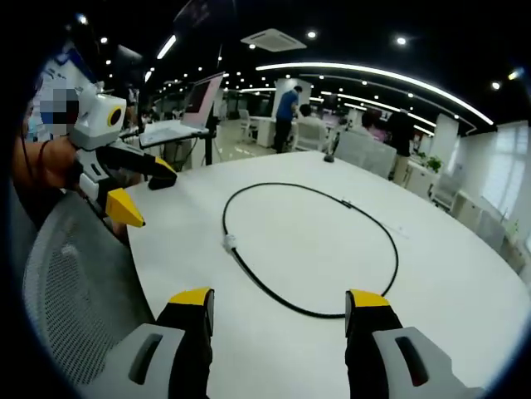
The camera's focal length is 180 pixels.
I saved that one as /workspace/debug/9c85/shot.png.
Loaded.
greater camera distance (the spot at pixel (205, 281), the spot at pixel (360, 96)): The spot at pixel (360, 96).
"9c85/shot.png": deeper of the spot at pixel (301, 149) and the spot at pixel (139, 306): The spot at pixel (301, 149).
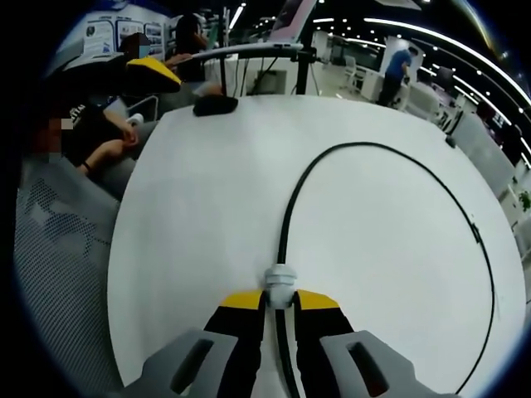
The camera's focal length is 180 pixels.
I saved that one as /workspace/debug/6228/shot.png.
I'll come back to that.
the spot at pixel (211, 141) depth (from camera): 0.26 m.
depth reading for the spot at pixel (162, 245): 0.15 m.
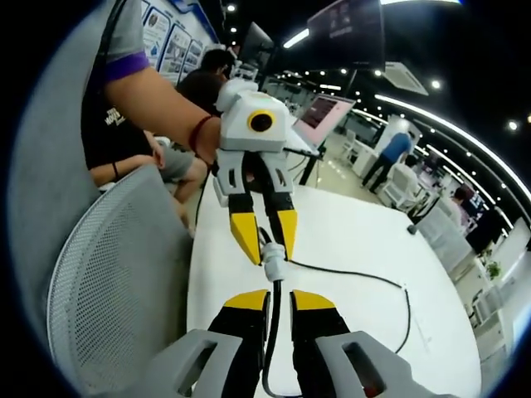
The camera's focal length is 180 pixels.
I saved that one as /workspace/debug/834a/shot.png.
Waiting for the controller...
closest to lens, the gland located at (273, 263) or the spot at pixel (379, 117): The gland located at (273, 263).
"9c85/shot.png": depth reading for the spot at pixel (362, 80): 3.66 m.
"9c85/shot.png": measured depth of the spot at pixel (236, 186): 0.55 m.
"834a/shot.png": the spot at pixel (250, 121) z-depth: 0.16 m.
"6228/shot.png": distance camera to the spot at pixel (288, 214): 0.17 m.
